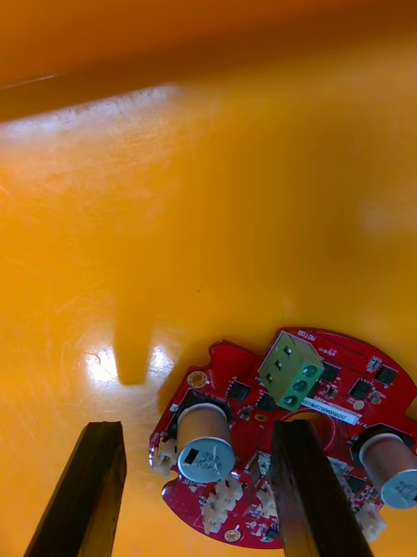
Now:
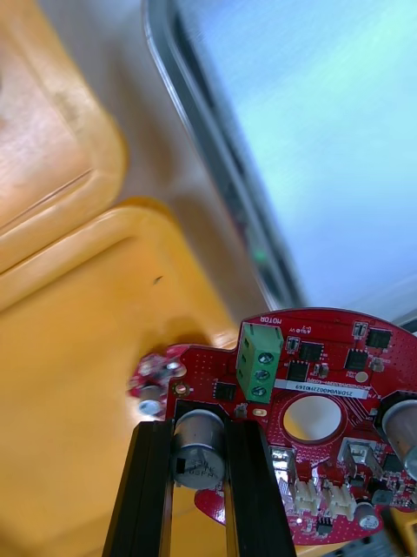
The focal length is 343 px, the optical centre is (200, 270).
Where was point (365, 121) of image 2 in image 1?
out of view
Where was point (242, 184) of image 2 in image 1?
out of view
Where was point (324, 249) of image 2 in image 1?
out of view
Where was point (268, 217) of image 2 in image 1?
out of view
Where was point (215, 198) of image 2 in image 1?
out of view
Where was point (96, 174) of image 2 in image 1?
out of view
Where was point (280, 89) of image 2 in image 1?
out of view
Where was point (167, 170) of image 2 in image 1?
out of view
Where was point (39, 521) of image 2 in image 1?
out of view
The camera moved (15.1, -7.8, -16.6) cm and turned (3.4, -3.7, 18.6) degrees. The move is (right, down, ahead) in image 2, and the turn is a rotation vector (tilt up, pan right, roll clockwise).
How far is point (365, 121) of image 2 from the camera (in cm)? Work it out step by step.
In image 1: out of view, so can't triangulate
Estimated depth ≈ 20.5 cm
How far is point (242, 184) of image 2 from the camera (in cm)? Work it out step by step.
In image 1: out of view, so can't triangulate
Estimated depth ≈ 21.4 cm
